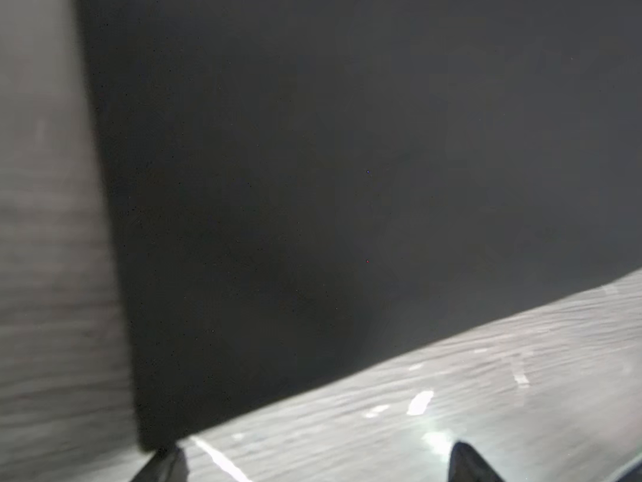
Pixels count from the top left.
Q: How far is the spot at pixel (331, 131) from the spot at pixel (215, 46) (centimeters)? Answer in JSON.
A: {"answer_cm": 3.3}
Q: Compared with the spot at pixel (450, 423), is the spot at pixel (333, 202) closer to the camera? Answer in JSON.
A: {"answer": true}
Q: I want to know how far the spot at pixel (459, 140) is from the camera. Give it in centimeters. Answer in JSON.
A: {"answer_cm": 12.4}
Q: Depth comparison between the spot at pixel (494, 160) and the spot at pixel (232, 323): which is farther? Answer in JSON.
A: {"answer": "spot at pixel (494, 160)"}
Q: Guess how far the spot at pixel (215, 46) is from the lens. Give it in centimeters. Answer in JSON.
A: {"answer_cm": 8.5}
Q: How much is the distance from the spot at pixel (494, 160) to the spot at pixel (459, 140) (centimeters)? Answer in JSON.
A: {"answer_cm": 2.1}
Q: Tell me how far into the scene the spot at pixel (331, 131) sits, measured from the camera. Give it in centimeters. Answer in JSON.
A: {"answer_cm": 10.3}
